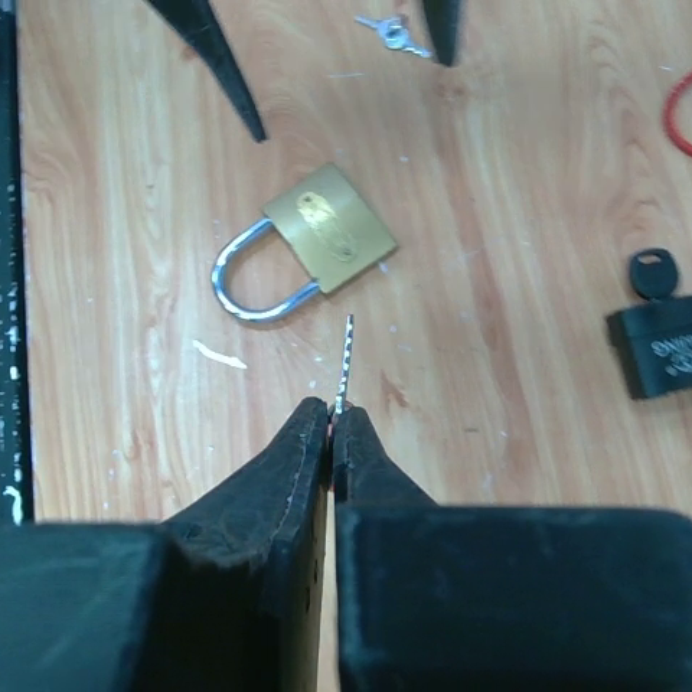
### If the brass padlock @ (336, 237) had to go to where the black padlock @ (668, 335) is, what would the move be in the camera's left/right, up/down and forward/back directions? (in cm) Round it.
right 17 centimeters, down 6 centimeters, back 3 centimeters

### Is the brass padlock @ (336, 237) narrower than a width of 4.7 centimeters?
no

